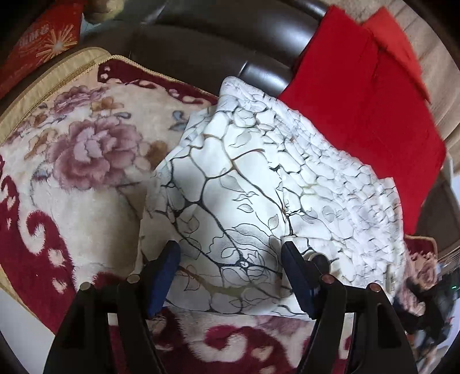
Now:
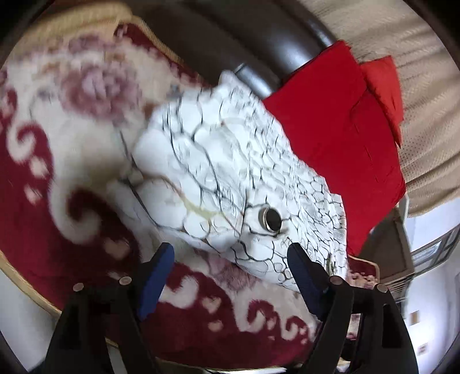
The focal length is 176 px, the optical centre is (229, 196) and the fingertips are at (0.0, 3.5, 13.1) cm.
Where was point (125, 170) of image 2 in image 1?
[139, 243]
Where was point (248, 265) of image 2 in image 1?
[296, 317]
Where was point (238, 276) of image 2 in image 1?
[289, 321]
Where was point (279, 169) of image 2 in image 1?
[321, 181]
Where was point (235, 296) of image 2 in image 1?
[288, 340]
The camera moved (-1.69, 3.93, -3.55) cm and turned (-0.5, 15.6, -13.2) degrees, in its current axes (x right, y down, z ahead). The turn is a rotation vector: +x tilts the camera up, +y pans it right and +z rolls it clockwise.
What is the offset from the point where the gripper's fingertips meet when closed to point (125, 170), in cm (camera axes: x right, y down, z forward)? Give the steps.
In image 1: (139, 243)
Lens distortion: large, but it mostly cancels out here
Without the rotation = (139, 243) rotated by (0.5, -15.6, 13.2) degrees = (56, 219)
Shift in x = 56 − 125 = -69 px
Pixels from centre = 56 − 229 = -173 px
Depth = (focal length × move right − pixels from centre × move ahead) / shift = (176 × (-1.69) − (-173) × (-3.55)) / (-69) = (-297.44 − 614.15) / (-69) = -911.59 / (-69) = 13.2 cm
Right of the camera ≈ -9.1 cm
Down from the camera ≈ -2.3 cm
Offset = (right, down, depth) − fingertips = (-9.1, -2.3, 13.2) − (0.0, 3.5, 13.1) = (-9.1, -5.8, 0.1) cm
If I closed now, would that point be between the fingertips? no
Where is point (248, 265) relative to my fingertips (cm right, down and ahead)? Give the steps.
In image 1: (296, 317)
Lens distortion: too large to triangulate
Estimated depth ≈ 17.3 cm
Right of the camera ≈ 1.9 cm
Down from the camera ≈ 7.1 cm
Offset = (right, down, depth) − fingertips = (1.9, 7.1, 17.3) − (0.0, 3.5, 13.1) = (1.9, 3.6, 4.2) cm
If I closed now, would that point be between the fingertips? no
